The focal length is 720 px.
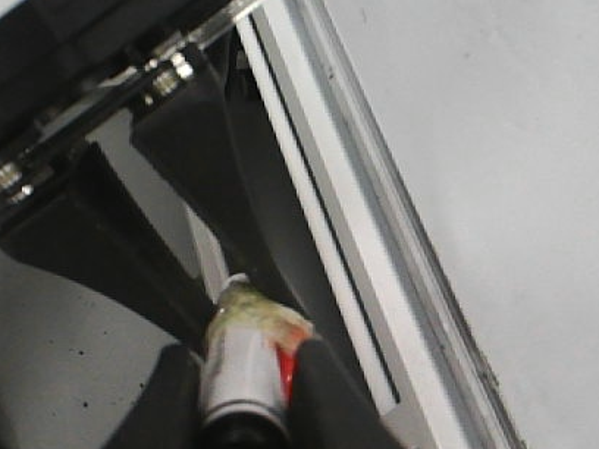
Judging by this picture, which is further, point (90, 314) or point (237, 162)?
point (90, 314)

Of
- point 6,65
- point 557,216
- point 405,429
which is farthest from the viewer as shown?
point 405,429

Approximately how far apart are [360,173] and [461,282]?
0.315 feet

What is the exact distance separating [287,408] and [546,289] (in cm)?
14.0

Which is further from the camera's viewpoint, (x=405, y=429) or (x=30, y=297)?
(x=30, y=297)

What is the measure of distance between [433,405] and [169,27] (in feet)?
0.66

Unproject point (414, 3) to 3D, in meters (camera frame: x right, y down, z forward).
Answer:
(0.040, -0.078, 0.254)

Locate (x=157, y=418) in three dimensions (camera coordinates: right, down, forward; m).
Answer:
(-0.017, 0.023, 0.087)

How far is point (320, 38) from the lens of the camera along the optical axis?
12.92 inches

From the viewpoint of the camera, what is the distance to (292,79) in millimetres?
372

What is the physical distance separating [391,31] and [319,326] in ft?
0.67

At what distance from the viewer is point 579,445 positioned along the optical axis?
0.22 meters

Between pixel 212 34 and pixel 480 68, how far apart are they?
0.10 m

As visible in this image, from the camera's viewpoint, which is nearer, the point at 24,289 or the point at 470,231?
the point at 470,231

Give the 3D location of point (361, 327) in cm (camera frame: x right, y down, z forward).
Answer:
(3.1, 5.1, 35.9)

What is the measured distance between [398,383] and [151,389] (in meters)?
0.23

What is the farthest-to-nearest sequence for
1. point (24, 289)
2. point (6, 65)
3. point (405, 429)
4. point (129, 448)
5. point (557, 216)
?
point (24, 289)
point (405, 429)
point (557, 216)
point (6, 65)
point (129, 448)

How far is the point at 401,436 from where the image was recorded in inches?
12.93

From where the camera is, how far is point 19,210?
157mm

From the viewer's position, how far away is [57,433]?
1.09m

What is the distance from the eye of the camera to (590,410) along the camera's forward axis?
0.21 m

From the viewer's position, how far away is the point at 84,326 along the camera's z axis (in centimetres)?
112.5

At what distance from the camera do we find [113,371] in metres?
1.12
